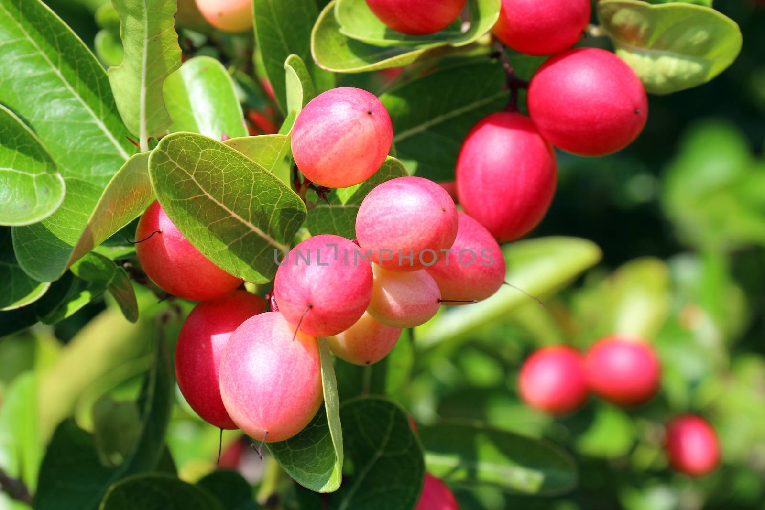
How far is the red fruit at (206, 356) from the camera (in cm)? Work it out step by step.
Edge pixels: (240, 290), (209, 424)
Physical size ≈ 2.6 cm
Apparent size = √((240 − 209)² + (424 − 290)²) = 138 px
Focal length ≈ 1400 px
Distance from the camera = focal length × physical size ÷ apparent size = 1400 × 2.6 ÷ 138 = 26.4 cm
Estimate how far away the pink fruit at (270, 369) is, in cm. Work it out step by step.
Edge pixels: (270, 311), (270, 443)
Physical size ≈ 2.3 cm
Apparent size = 443 − 311 = 132 px
Distance from the camera = focal length × physical size ÷ apparent size = 1400 × 2.3 ÷ 132 = 24.4 cm
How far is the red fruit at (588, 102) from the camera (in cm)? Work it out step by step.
Edge pixels: (526, 104), (648, 104)
Physical size ≈ 2.5 cm
Apparent size = 648 − 526 = 122 px
Distance from the camera = focal length × physical size ÷ apparent size = 1400 × 2.5 ÷ 122 = 28.7 cm
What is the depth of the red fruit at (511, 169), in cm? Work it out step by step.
Edge pixels: (506, 111), (506, 242)
Physical size ≈ 2.7 cm
Apparent size = 242 − 111 = 131 px
Distance from the camera = focal length × physical size ÷ apparent size = 1400 × 2.7 ÷ 131 = 28.9 cm
